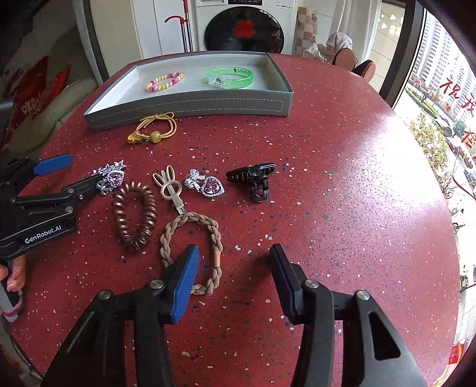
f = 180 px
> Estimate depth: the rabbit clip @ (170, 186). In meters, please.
0.152 meters
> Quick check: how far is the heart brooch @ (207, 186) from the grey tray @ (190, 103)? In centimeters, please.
11.7 centimeters
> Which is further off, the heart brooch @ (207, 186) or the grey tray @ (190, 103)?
the grey tray
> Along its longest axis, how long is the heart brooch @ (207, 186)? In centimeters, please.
3.3 centimeters
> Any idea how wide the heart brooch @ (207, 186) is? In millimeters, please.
16 millimeters
